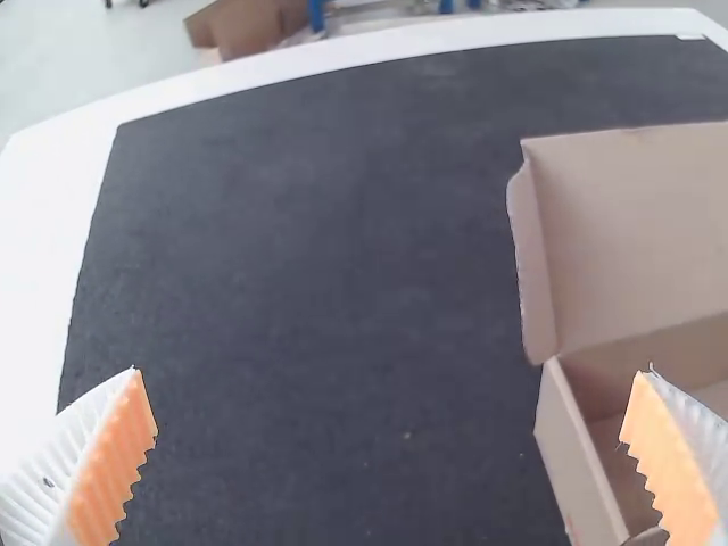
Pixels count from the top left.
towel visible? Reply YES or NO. NO
At which pixel can you see a cardboard box, and how far away, in metres? x=603, y=263, 0.350 m
